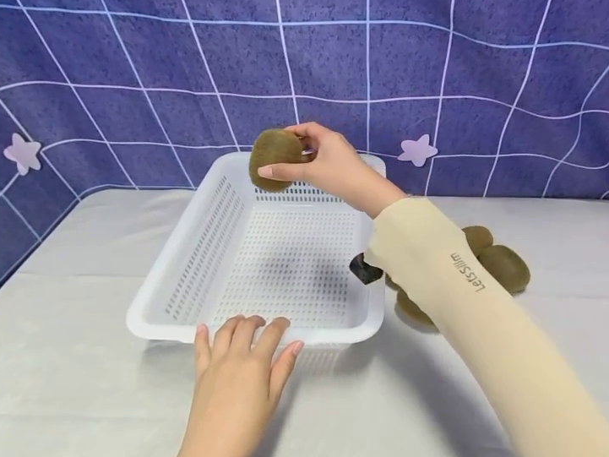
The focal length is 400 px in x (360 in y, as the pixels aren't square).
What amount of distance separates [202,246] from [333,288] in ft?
0.62

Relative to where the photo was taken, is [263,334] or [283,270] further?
[283,270]

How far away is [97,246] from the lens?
0.70m

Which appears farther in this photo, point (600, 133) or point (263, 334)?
point (600, 133)

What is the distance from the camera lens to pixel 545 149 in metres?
0.56

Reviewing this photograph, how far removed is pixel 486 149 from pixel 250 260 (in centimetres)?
41.0

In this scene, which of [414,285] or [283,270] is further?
[283,270]

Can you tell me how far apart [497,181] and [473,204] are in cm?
6.4

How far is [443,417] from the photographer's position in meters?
0.44

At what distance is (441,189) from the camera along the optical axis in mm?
661

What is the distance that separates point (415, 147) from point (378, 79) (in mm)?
134

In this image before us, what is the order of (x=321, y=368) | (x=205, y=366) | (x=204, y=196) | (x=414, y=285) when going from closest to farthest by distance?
(x=414, y=285) < (x=205, y=366) < (x=321, y=368) < (x=204, y=196)

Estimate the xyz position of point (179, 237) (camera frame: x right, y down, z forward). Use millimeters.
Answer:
(-154, 11, 546)

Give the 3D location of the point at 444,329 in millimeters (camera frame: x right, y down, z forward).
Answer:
(111, 90, 314)

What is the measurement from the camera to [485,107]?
530mm

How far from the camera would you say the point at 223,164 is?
2.090 ft

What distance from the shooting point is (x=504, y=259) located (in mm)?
516

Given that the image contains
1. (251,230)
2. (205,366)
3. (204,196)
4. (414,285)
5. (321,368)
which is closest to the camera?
(414,285)

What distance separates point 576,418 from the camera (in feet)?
0.84

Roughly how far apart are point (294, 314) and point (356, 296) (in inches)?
3.38

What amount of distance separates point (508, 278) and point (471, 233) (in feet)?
0.29

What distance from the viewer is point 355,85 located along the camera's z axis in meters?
0.52

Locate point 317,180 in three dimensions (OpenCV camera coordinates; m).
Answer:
(0.013, -0.050, 0.383)
